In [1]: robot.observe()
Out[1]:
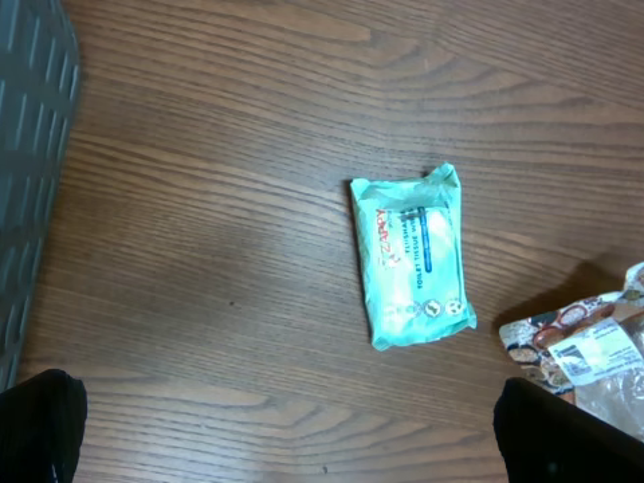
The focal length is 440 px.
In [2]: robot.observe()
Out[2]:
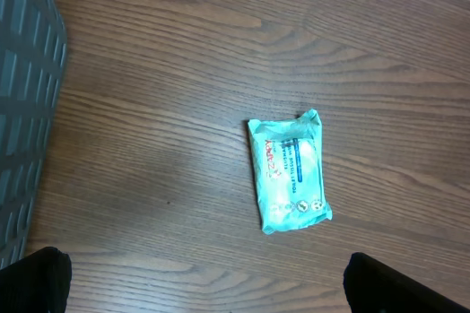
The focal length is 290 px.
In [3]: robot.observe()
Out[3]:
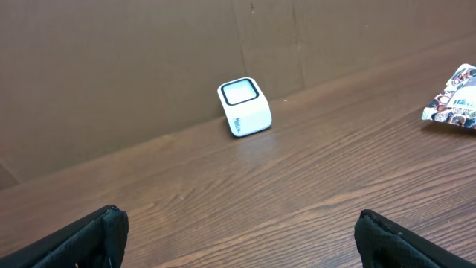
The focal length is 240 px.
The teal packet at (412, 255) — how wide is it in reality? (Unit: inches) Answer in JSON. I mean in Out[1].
{"value_in": 2.8}

